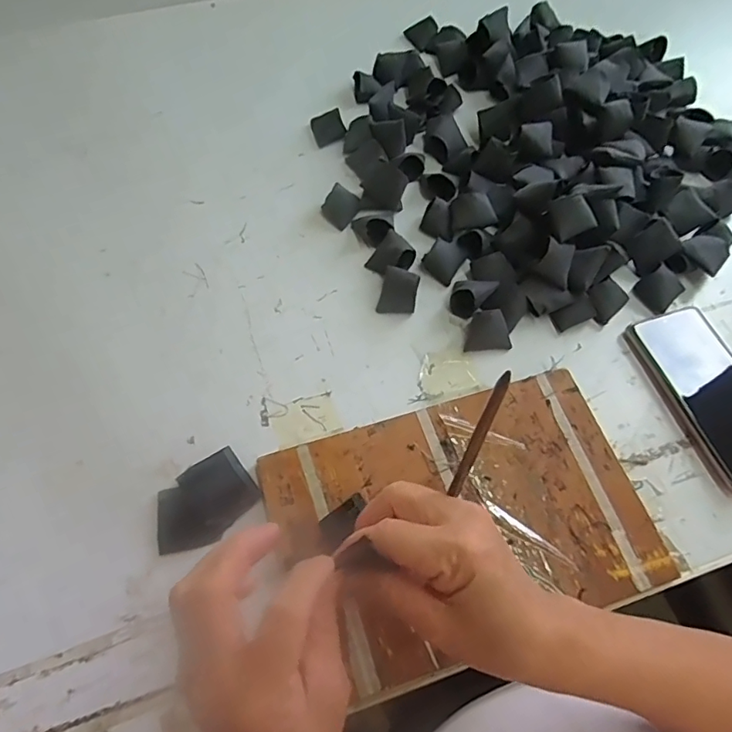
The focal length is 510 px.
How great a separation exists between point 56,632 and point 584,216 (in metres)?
0.535

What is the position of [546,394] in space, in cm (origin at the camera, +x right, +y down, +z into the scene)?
(15.3, 2.4, 43.5)

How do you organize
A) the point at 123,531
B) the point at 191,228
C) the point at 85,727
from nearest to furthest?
1. the point at 85,727
2. the point at 123,531
3. the point at 191,228

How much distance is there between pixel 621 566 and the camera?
37.1 cm

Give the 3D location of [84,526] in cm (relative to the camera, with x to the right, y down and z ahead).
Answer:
(-21.6, 12.3, 39.4)

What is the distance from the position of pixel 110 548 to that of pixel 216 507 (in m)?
0.085

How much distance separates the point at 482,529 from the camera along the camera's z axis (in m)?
0.243

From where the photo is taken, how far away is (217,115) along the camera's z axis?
0.637m

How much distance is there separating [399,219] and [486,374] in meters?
0.197

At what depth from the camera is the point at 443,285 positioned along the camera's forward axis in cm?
49.9

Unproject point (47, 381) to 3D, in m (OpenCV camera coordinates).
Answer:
(-0.278, 0.013, 0.447)

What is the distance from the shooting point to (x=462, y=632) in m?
0.235

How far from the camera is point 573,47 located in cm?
56.4

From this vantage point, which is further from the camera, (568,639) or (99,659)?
(99,659)

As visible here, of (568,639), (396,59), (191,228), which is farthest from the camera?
(396,59)

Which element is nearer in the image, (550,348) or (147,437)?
(147,437)

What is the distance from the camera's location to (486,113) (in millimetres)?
578

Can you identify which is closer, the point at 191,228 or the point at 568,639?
the point at 568,639

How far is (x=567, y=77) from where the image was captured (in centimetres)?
56.0

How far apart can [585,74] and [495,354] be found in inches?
13.46

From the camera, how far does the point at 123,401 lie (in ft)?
1.438

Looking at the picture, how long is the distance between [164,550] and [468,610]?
0.817 feet

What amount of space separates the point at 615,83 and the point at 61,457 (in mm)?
666
